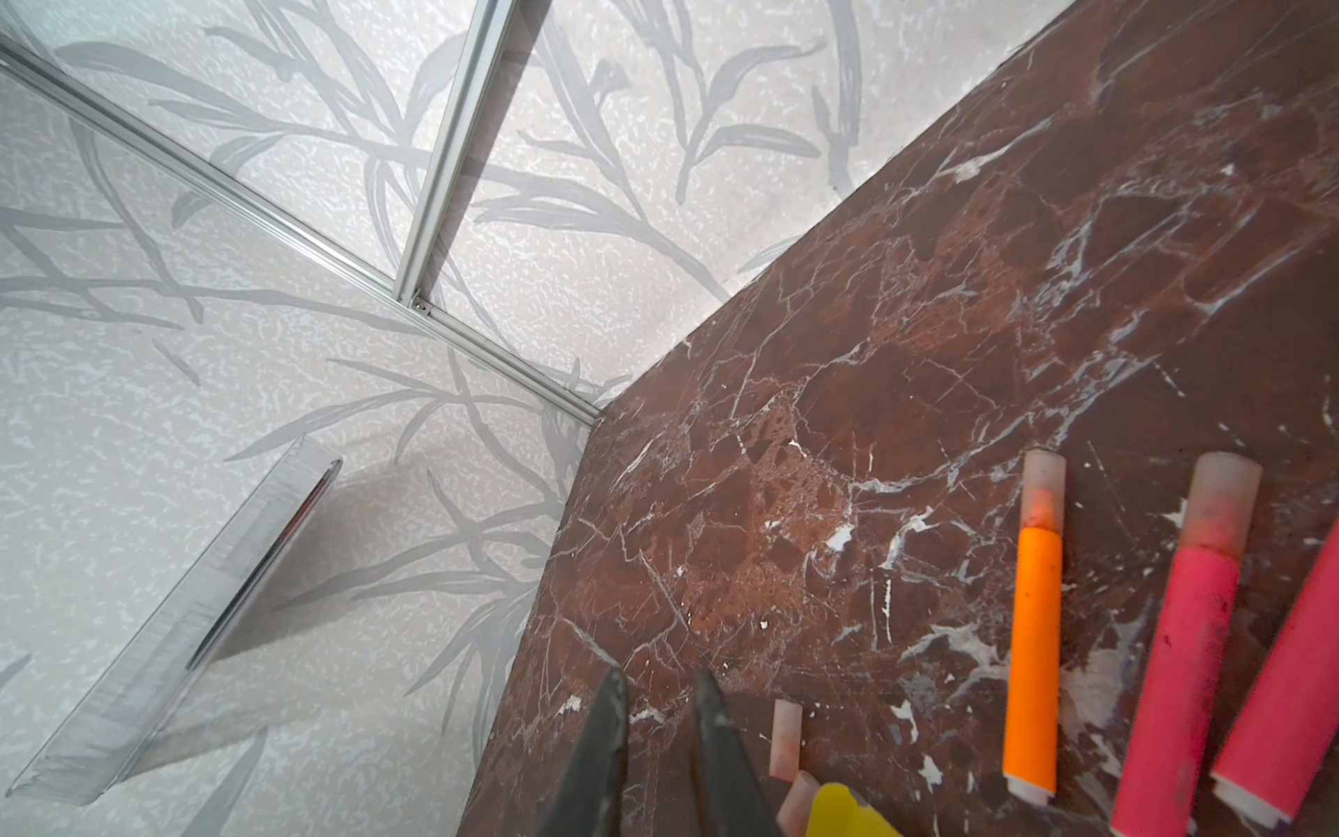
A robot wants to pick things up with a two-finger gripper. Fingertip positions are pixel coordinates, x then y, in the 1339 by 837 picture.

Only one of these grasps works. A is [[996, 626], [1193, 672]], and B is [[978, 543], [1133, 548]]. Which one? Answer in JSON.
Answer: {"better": "B", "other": "blocked"}

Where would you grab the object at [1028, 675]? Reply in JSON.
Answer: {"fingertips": [[995, 605], [1100, 620]]}

